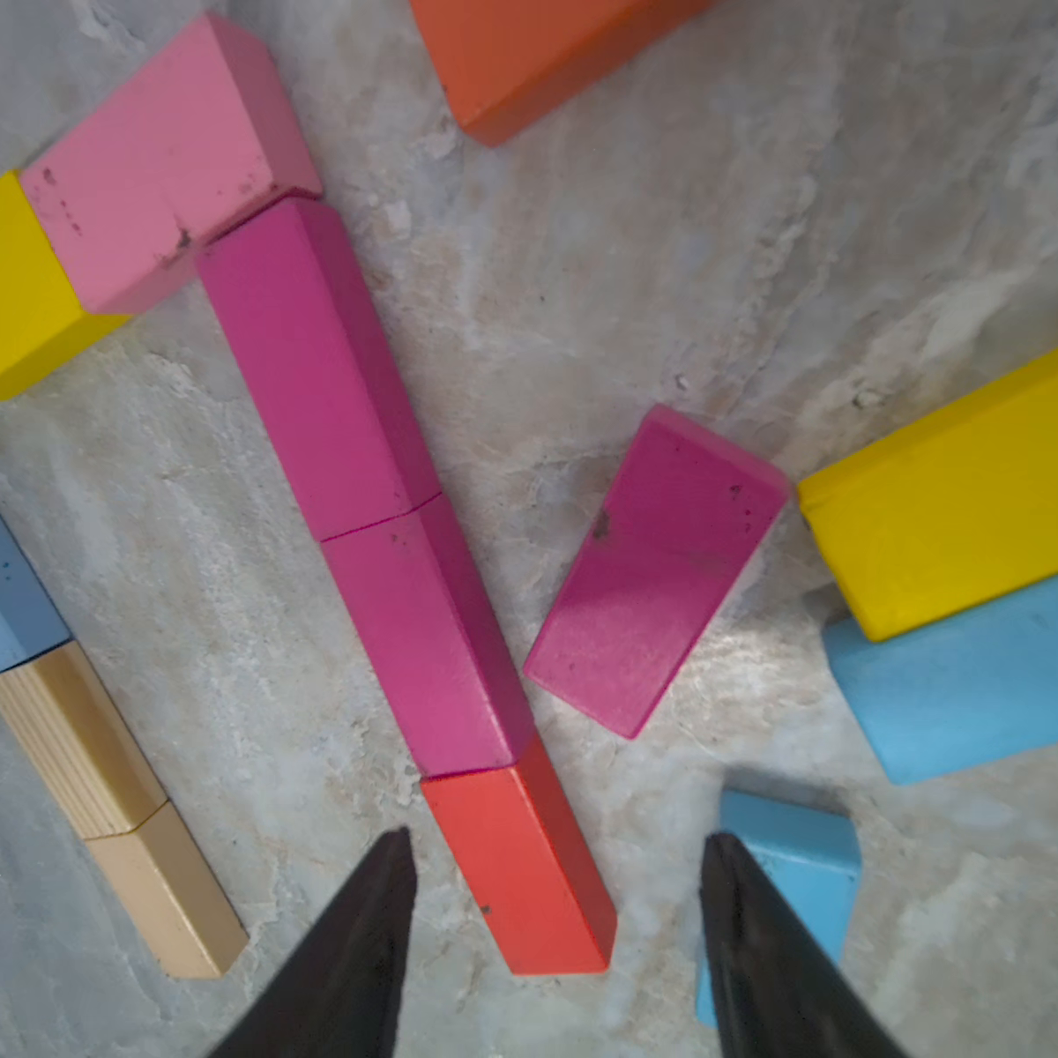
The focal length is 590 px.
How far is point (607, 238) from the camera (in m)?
0.113
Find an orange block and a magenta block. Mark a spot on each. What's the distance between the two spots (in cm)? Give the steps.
Orange block: at (502, 813), depth ≈ 14.4 cm
Magenta block: at (402, 567), depth ≈ 13.0 cm
Gap in the image plane ≈ 6.0 cm
Depth gap = 14.4 − 13.0 = 1.4 cm
Straight-line distance = √(gap in the image plane² + depth gap²) = √(6.0² + 1.4²) = 6.2 cm
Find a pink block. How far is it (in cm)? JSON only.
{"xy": [184, 152], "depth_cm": 11.5}
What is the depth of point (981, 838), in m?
0.129
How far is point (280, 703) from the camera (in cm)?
17.5
